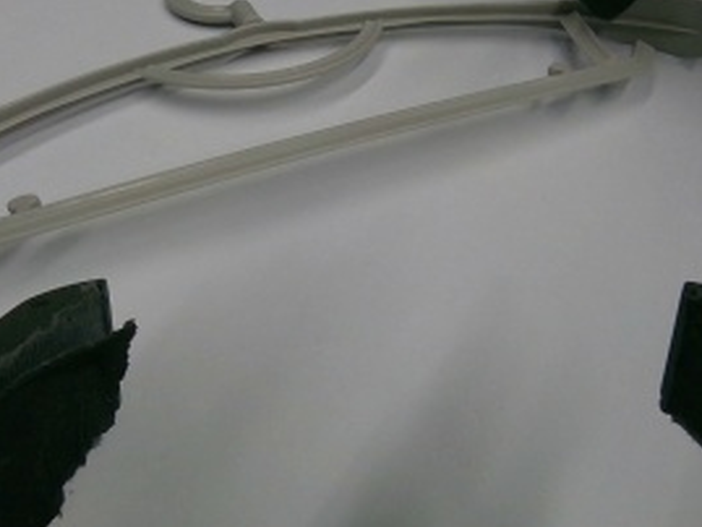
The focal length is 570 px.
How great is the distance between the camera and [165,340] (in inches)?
7.45

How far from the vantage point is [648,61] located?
30.1 centimetres

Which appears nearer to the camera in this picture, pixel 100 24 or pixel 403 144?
pixel 403 144

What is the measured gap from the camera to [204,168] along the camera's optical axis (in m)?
0.24

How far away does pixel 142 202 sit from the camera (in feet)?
0.74

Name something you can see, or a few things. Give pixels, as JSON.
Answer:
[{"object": "hanger", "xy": [244, 163]}]

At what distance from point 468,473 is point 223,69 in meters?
0.22

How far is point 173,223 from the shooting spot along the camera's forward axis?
22.0 centimetres

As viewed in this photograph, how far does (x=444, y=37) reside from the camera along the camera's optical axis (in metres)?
0.31

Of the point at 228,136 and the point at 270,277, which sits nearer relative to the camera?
the point at 270,277

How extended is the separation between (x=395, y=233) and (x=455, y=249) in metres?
0.02

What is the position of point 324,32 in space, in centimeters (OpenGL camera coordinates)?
(-1.4, 12.2, -29.7)

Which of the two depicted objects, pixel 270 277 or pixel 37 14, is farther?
pixel 37 14

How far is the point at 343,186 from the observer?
0.24 meters

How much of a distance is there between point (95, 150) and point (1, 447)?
0.677ft

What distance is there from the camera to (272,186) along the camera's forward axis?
23.4 centimetres

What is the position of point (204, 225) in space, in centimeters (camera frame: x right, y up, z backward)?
(-5.7, 1.5, -22.0)

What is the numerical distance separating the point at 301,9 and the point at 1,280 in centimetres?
21.3
